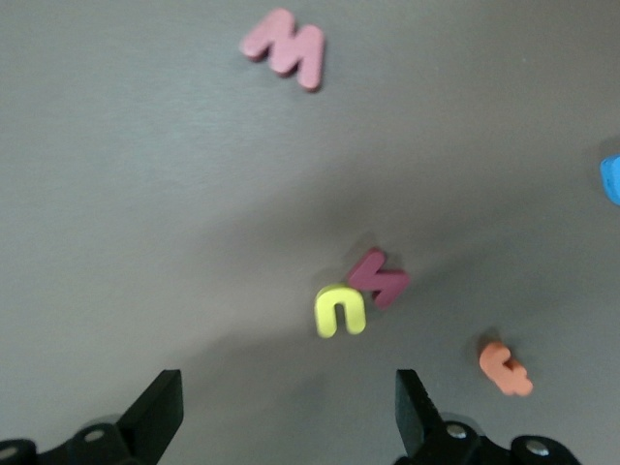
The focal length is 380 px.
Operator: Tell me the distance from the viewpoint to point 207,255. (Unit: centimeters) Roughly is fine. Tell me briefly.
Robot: Maybe 18 centimetres.
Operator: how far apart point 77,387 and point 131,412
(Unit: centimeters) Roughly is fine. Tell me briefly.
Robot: Around 10 centimetres.
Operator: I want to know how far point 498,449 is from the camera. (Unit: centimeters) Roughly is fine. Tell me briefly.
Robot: Roughly 10 centimetres.
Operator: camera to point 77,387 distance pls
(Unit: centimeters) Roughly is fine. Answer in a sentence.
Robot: I'd say 19 centimetres.
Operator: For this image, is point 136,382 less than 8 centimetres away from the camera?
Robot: No
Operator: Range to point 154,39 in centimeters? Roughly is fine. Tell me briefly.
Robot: About 16 centimetres from the camera.
